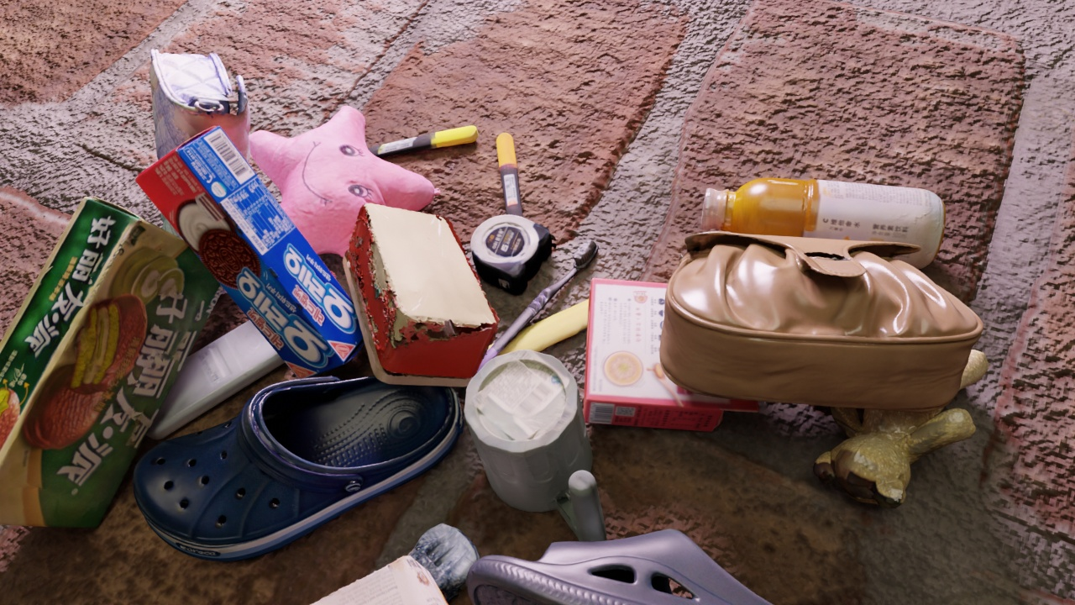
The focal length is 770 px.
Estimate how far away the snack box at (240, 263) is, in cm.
61.6
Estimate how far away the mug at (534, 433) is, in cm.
54.6
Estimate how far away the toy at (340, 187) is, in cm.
74.0
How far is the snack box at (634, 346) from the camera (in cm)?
60.8
